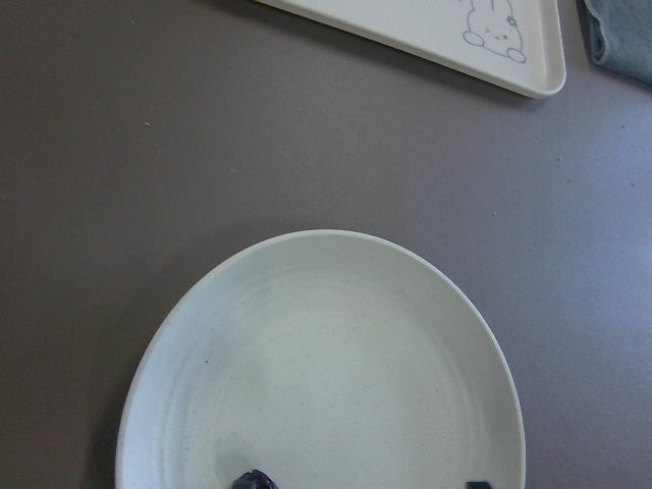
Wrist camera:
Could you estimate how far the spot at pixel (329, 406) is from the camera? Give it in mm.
About 242 millimeters.

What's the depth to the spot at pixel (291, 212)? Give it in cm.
About 26.8 centimeters.

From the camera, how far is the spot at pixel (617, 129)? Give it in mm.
About 401 millimeters.

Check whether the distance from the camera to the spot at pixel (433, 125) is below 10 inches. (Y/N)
N.

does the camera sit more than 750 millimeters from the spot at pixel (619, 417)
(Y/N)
N.

